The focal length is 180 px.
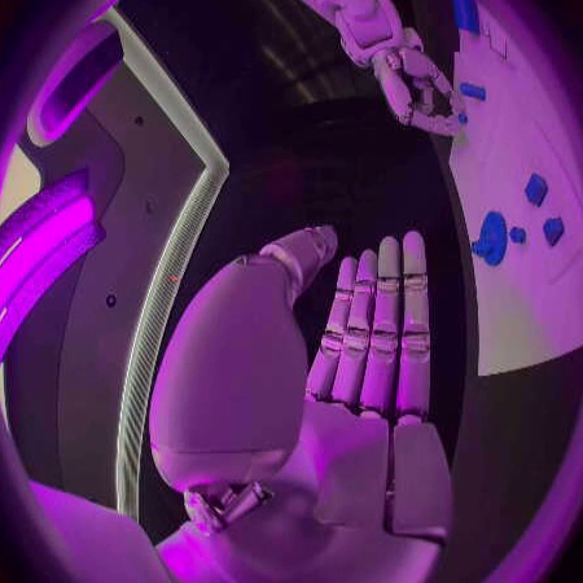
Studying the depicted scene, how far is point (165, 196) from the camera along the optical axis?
128.0cm

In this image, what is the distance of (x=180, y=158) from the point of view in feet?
4.439

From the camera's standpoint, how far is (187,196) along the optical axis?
1.466 m

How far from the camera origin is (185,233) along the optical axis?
1.450m

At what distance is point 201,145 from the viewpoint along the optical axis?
1.521 metres

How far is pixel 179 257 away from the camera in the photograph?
1405mm

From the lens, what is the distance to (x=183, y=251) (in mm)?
1433
